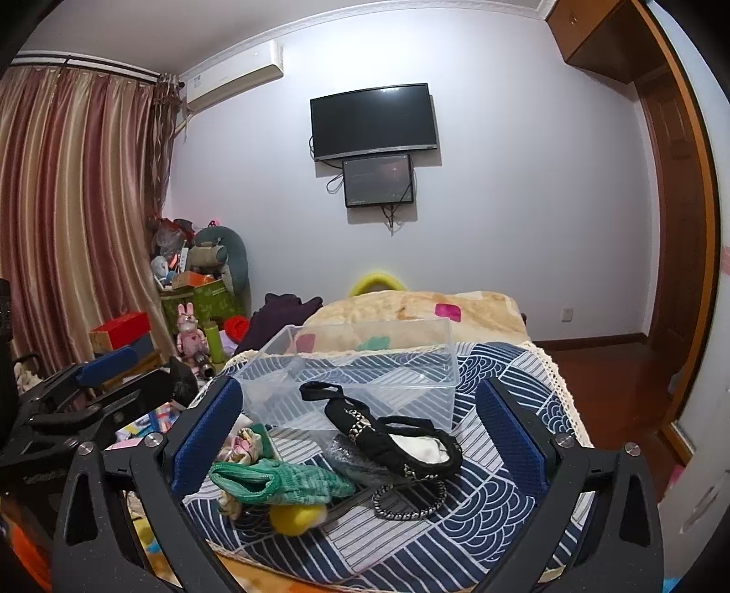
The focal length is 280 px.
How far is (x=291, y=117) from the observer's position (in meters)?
1.528

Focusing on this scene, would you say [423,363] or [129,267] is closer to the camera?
[423,363]

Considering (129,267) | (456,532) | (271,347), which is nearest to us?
(456,532)

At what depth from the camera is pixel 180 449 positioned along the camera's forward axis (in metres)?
0.064

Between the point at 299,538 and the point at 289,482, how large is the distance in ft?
0.207

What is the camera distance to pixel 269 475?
0.150m

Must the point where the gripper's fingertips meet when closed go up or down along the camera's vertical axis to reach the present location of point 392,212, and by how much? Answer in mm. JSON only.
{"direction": "up", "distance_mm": 567}

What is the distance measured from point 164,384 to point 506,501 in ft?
0.856

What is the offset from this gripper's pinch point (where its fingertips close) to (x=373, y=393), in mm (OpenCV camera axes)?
(15, 51, 134)

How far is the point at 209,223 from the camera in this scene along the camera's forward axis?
1.868 m

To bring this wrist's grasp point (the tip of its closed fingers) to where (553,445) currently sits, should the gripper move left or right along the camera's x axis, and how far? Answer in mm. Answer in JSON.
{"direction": "right", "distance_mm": 57}

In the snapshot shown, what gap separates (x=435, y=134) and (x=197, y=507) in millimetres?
1732

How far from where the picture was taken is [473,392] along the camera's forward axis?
31.3 centimetres

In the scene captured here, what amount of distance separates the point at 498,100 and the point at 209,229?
2.121 meters

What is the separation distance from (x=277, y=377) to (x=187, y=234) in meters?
1.904

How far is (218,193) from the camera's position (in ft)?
5.860

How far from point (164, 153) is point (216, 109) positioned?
1.805 ft

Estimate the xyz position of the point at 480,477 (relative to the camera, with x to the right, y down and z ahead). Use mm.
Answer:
(112, 159, 203)

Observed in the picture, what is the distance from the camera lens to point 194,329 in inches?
42.21

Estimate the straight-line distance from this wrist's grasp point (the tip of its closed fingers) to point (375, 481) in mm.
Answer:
124

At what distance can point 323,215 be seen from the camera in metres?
1.685

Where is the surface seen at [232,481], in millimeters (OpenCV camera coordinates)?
(-87, 125, 154)

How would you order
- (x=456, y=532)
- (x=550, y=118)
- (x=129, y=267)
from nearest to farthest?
1. (x=456, y=532)
2. (x=550, y=118)
3. (x=129, y=267)

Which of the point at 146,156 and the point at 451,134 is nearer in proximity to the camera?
the point at 451,134

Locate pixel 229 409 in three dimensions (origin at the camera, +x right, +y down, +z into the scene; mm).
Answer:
(-51, 42, 98)

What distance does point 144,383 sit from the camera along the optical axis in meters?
0.107
